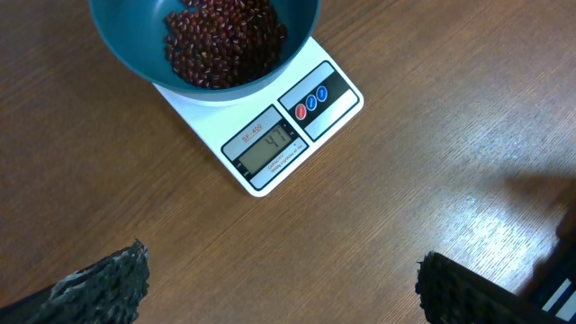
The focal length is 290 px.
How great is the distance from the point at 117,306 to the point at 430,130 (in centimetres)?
32.4

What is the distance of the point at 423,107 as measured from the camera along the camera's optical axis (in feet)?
1.063

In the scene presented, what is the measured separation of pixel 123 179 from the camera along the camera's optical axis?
0.290 m

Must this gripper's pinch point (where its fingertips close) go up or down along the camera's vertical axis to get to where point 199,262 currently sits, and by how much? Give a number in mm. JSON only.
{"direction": "down", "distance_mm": 63}

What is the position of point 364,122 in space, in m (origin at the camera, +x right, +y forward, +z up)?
(0.081, 0.316, 0.043)

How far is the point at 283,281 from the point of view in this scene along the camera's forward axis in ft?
0.939

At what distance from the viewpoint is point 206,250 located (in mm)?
285

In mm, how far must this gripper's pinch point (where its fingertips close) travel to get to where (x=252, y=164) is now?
193

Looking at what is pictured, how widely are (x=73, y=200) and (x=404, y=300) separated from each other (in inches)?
13.49

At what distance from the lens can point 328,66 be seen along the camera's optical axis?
30.0 cm

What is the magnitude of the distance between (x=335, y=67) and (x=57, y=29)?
0.299 metres

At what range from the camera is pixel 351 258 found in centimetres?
29.4

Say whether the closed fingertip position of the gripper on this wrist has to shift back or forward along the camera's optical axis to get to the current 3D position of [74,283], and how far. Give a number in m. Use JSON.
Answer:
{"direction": "back", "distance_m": 0.027}

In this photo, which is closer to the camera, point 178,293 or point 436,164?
point 178,293

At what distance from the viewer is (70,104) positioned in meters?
0.297

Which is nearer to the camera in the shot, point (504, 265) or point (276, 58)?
point (276, 58)

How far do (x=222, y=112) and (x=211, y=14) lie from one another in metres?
0.093

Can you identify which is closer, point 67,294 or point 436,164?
point 67,294

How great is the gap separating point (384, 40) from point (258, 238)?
0.259 meters

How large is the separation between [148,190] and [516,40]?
0.450 meters

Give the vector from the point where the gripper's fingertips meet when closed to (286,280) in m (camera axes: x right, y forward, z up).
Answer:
(-0.001, 0.191, -0.082)

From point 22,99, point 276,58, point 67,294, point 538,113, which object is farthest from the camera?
point 538,113

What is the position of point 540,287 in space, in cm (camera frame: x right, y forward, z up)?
(26.4, 30.3, -13.0)

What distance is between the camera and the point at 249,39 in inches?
10.80

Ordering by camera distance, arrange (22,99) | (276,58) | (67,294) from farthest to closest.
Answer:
(22,99), (276,58), (67,294)

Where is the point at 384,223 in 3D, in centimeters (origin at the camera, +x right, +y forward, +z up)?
(9.9, 30.2, -6.3)

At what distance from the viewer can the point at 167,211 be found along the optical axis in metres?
0.288
